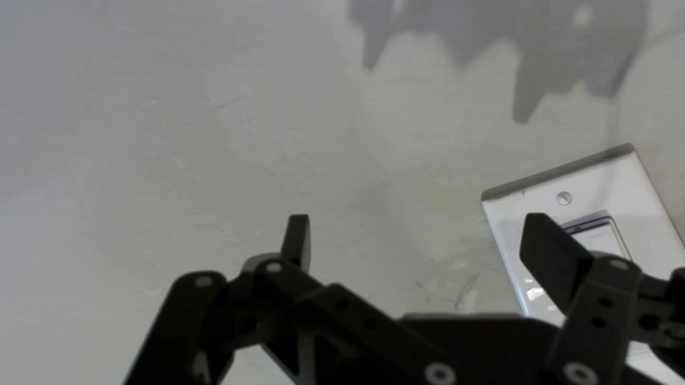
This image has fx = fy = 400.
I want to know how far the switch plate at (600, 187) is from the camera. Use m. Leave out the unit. 0.194
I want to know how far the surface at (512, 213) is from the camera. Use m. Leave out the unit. 0.209
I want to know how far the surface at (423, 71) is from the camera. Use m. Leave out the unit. 0.245
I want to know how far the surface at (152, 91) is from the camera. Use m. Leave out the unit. 0.326
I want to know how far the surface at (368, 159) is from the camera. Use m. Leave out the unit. 0.253
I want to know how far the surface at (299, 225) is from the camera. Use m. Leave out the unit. 0.145
